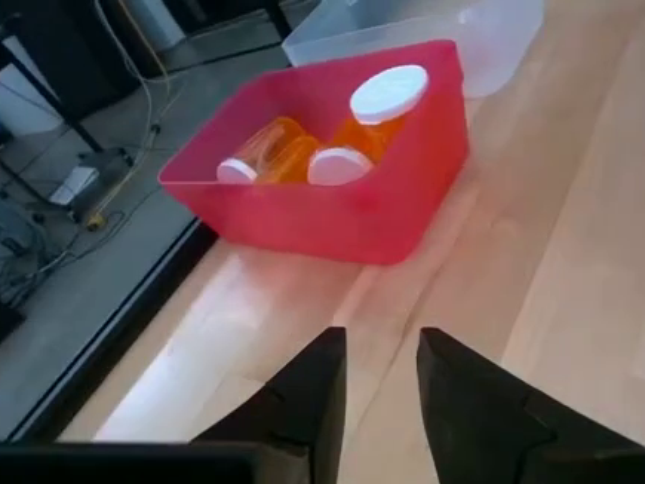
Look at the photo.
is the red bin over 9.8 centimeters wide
yes
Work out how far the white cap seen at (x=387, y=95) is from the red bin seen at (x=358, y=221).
7.1 centimeters
